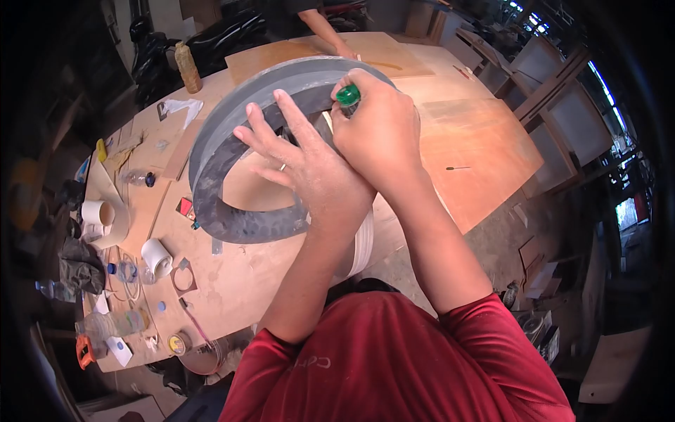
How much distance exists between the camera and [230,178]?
677mm

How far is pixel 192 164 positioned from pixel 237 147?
0.126 m

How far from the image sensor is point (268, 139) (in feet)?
0.665

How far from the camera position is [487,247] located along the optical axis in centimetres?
166.7

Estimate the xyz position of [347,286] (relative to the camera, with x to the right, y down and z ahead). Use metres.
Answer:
(0.063, 0.454, 1.414)

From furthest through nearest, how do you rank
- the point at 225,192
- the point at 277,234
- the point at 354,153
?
the point at 225,192 → the point at 277,234 → the point at 354,153

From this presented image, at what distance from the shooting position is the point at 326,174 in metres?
0.215

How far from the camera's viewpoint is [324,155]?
0.209 m

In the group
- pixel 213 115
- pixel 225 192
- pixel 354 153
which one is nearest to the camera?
pixel 354 153

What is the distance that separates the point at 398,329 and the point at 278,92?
0.329 m

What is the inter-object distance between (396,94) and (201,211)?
32.9 cm

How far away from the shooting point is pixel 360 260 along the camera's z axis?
13.00 inches

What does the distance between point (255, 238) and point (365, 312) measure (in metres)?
0.328

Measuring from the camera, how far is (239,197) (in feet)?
2.217

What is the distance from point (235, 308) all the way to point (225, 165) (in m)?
0.498

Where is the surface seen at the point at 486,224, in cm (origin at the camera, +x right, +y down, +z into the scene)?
(137.9, 5.0, 166.3)

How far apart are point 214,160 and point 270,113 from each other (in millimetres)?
92

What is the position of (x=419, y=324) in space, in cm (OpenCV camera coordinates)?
(11.2, 14.7, 25.9)

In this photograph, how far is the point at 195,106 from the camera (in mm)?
739

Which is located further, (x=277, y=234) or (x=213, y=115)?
(x=277, y=234)

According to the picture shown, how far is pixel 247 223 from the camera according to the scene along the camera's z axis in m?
0.516

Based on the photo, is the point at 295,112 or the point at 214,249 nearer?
the point at 295,112

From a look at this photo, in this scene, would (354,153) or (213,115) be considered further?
(213,115)
